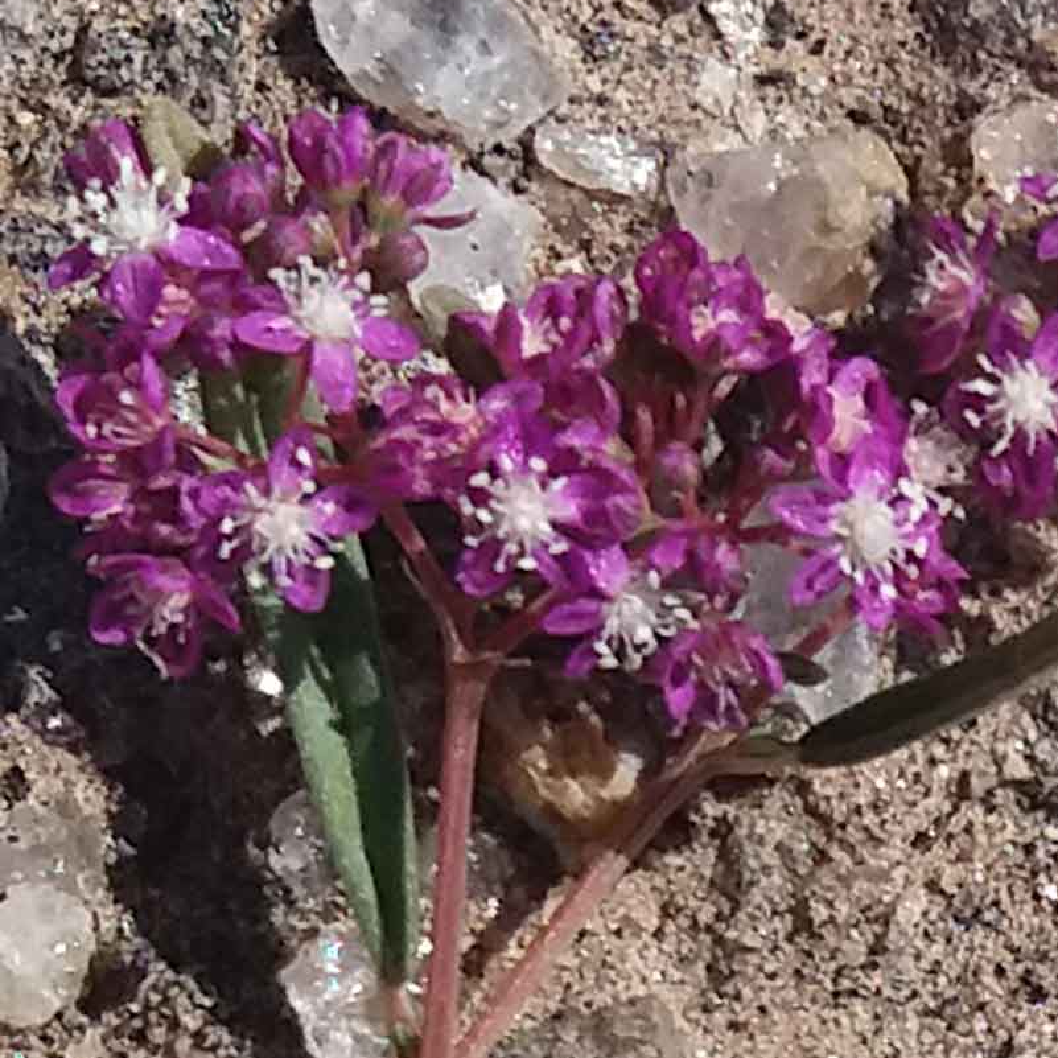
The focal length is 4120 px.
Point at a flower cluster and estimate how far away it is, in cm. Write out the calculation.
Pixel: (221, 324)
Endpoints: (145, 649), (300, 118)
Size in pixels = √((300 − 145)² + (649 − 118)²) = 553 px
Actual size ≈ 2.1 cm
Distance = focal length × actual size ÷ size in pixels = 4120 × 2.1 ÷ 553 = 15.6 cm
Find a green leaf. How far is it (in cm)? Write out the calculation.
Pixel: (334, 702)
Endpoints: (250, 363), (403, 982)
Size in pixels = √((403 − 250)² + (982 − 363)²) = 638 px
Actual size ≈ 2.5 cm
Distance = focal length × actual size ÷ size in pixels = 4120 × 2.5 ÷ 638 = 16.1 cm
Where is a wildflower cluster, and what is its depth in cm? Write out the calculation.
Pixel: (514, 447)
Endpoints: (52, 282), (956, 565)
Size in pixels = √((956 − 52)² + (565 − 282)²) = 947 px
Actual size ≈ 3.6 cm
Distance = focal length × actual size ÷ size in pixels = 4120 × 3.6 ÷ 947 = 15.7 cm
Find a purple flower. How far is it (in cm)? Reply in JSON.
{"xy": [868, 539], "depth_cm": 15.5}
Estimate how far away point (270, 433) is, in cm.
15.8
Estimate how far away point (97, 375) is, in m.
0.155
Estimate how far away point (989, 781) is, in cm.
16.9
